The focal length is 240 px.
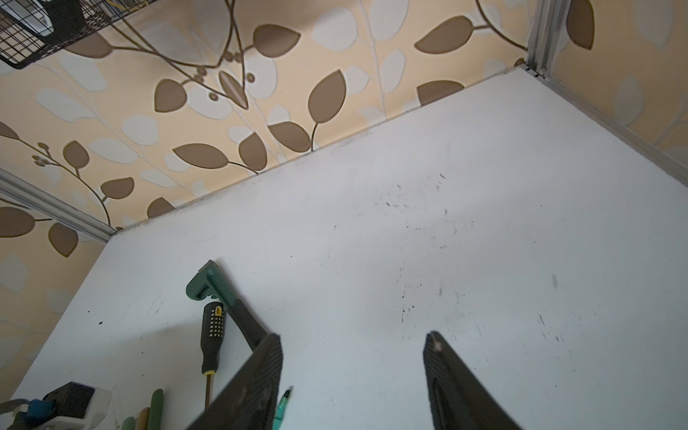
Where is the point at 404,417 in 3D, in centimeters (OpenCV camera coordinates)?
(5.1, 19.4, 23.9)

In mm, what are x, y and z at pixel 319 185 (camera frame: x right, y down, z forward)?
(-67, -45, 489)

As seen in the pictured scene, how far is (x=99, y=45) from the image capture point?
1.339 feet

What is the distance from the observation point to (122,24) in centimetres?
39.3

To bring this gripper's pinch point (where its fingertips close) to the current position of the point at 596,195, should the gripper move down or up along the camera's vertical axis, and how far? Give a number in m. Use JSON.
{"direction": "up", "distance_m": 0.065}

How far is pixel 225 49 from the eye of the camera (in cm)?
43.3

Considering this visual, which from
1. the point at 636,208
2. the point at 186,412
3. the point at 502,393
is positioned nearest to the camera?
the point at 502,393

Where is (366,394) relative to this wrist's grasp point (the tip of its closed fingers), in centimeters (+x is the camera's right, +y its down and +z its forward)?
(1.6, 13.8, 16.6)

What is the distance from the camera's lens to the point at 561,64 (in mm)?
465

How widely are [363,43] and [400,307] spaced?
17.06 inches

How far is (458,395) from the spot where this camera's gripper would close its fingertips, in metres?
0.04

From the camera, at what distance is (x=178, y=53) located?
1.406 ft

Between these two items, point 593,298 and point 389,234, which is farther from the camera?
point 389,234

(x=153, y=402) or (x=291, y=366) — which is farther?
(x=153, y=402)

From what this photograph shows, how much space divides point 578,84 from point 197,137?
77.1 cm

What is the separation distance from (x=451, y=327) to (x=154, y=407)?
40.3 cm

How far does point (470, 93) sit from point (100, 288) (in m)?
0.91

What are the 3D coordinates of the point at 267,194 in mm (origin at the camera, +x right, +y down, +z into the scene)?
(-188, -29, 533)

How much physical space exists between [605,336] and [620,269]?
0.230 ft

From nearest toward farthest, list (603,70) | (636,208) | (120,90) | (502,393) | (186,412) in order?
(502,393) → (636,208) → (186,412) → (603,70) → (120,90)

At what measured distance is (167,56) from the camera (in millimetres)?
430

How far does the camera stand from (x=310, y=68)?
18.56 inches

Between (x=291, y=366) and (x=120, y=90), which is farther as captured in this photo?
(x=120, y=90)

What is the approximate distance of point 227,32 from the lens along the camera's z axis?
0.42 meters

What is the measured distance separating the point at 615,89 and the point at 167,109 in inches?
31.63

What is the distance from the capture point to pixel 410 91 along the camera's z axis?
52.3 centimetres

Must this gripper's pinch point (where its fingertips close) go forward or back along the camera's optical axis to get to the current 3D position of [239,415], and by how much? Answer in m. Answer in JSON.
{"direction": "back", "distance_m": 0.034}
